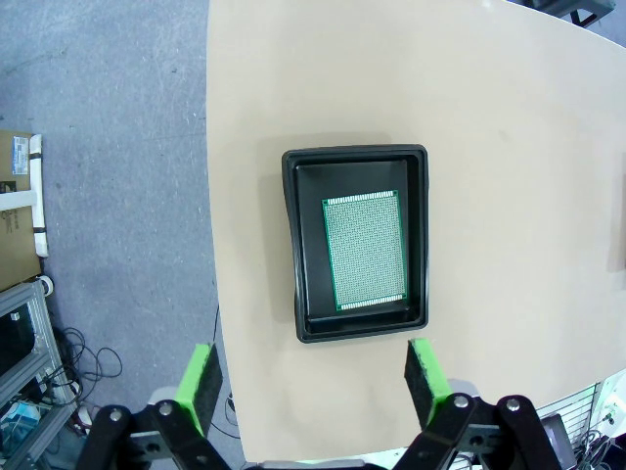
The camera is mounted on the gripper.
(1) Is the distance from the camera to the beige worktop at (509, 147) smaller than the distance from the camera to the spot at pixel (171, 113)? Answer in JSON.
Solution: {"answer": true}
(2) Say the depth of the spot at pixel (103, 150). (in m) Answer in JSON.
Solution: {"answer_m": 1.108}
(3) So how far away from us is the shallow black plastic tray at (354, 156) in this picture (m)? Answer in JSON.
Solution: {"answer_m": 0.318}
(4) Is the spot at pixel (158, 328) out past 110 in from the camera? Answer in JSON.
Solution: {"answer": false}
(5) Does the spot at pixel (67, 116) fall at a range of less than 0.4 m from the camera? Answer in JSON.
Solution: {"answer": false}
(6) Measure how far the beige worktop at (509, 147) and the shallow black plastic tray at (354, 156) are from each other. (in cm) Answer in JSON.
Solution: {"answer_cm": 20.1}
